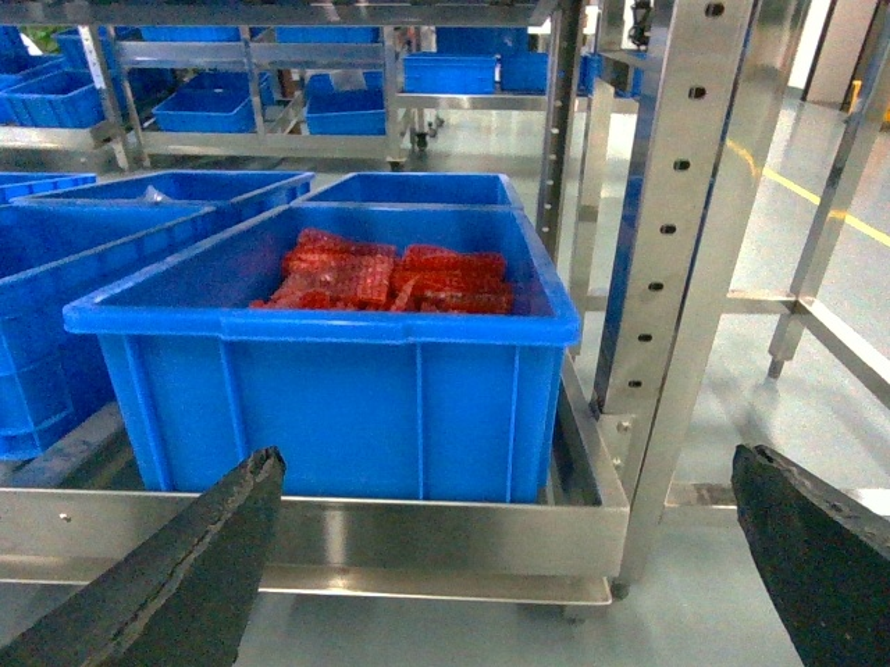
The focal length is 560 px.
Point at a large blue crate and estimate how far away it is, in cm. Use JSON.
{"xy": [369, 186], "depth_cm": 126.3}
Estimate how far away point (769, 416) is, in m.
1.124
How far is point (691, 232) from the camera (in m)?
0.438
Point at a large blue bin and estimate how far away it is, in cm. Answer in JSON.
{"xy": [280, 191], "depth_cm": 103.7}
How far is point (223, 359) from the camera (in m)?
0.381
